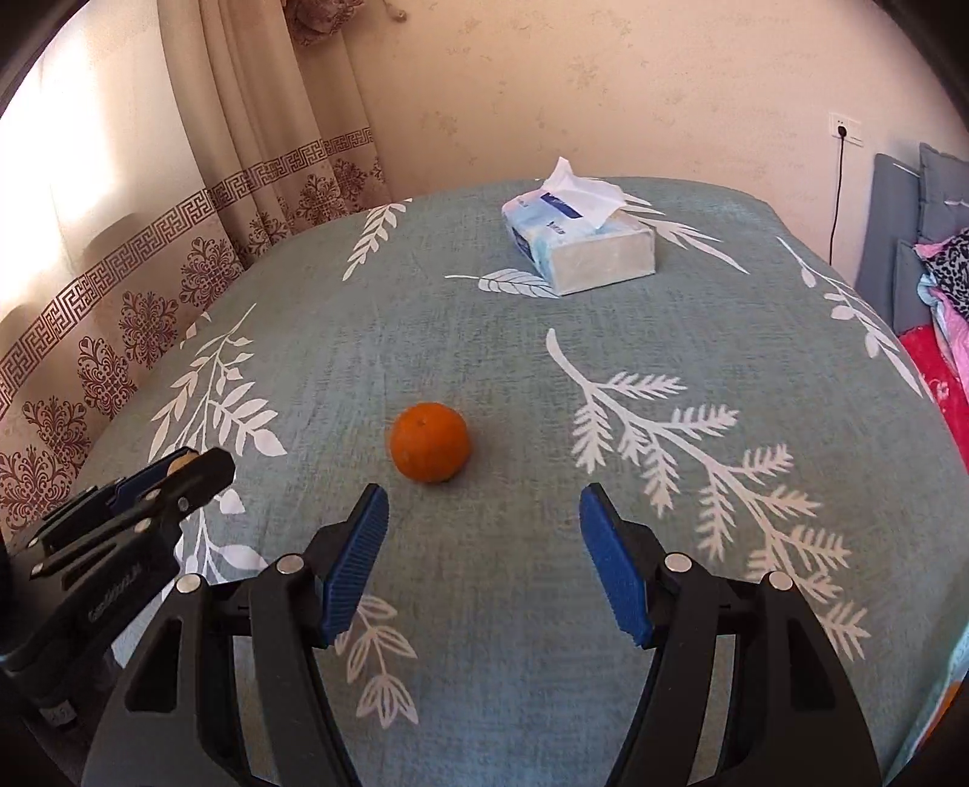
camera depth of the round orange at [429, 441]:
17.0 centimetres
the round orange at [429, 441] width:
4.0 centimetres
